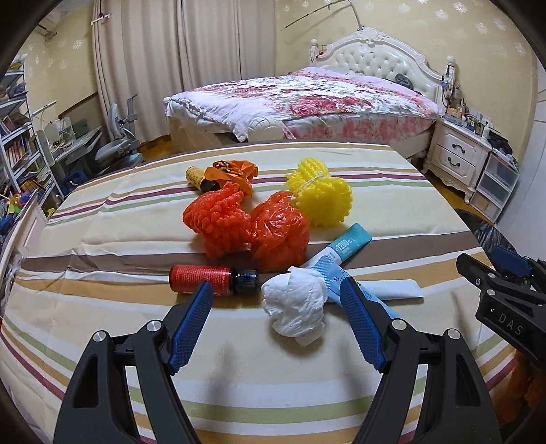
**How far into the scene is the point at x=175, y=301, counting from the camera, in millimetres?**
154 mm

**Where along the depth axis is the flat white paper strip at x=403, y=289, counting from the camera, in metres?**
0.143 m

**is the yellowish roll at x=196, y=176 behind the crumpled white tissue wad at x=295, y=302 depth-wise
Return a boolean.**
True

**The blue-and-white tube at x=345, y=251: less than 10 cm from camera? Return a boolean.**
False

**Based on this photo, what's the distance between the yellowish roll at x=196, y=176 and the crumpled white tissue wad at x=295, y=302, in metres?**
0.214 m

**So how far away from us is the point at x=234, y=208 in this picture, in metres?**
0.158 m

